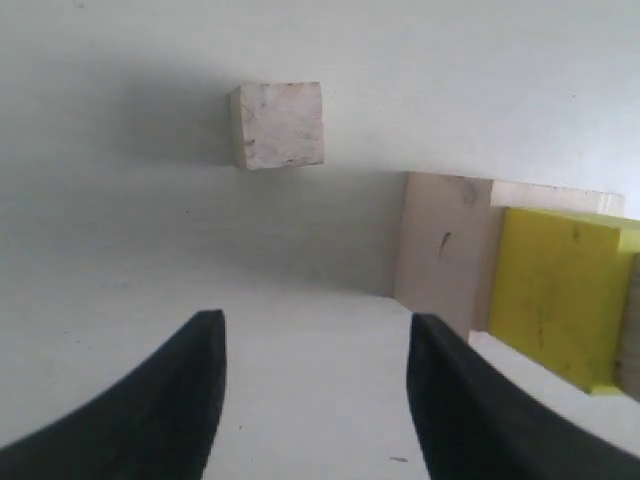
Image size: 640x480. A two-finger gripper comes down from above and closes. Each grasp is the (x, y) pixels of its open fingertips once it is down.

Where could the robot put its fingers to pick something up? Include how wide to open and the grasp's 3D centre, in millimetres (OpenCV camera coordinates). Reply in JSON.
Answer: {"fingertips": [[210, 133], [325, 123]], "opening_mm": 62, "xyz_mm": [-25, -47, 260]}

